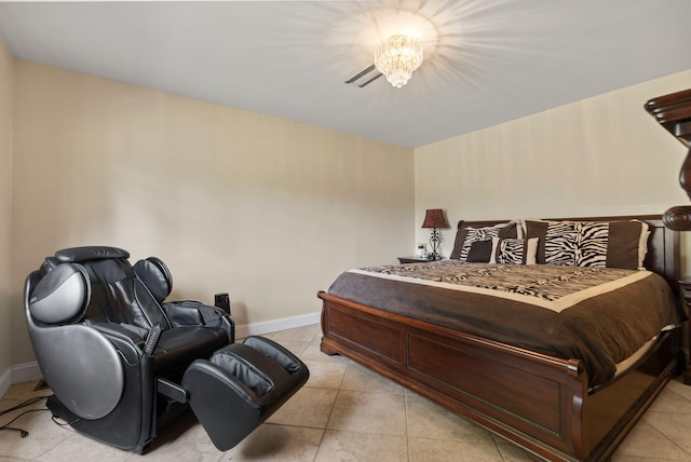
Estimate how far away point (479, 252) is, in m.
3.291
